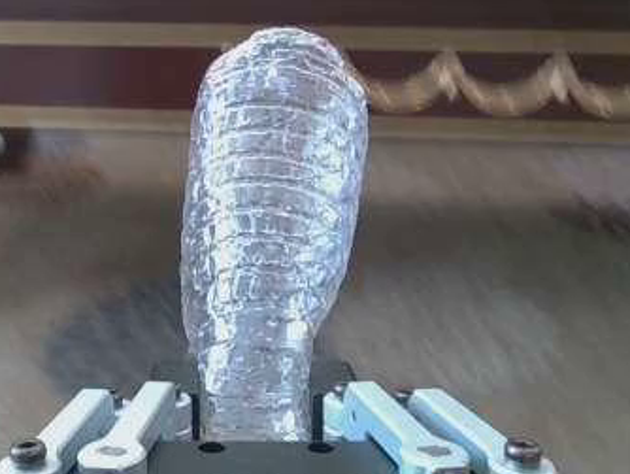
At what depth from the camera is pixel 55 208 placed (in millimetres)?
1348

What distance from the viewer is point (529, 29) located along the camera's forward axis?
2.434 ft

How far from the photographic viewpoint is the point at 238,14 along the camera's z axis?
72.4 centimetres

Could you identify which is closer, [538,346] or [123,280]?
[538,346]

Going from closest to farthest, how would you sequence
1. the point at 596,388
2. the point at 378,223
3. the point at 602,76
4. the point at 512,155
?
the point at 602,76, the point at 596,388, the point at 378,223, the point at 512,155

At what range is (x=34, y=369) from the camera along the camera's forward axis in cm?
87.5

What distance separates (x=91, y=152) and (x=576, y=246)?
41.26 inches

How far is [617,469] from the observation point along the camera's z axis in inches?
31.22

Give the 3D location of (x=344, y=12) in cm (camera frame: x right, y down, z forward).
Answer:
(2.8, -22.1, 72.7)

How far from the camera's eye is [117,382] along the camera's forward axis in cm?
86.3

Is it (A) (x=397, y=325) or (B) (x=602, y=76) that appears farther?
(A) (x=397, y=325)

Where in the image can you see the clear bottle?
[268, 223]

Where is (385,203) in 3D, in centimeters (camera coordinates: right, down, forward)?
(13.3, -6.8, 146.6)

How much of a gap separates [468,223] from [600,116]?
2.005ft

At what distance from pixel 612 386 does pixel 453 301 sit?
244 millimetres

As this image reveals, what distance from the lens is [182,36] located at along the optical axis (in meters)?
0.733

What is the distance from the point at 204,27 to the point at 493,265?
68.3 centimetres

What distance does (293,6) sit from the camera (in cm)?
72.2
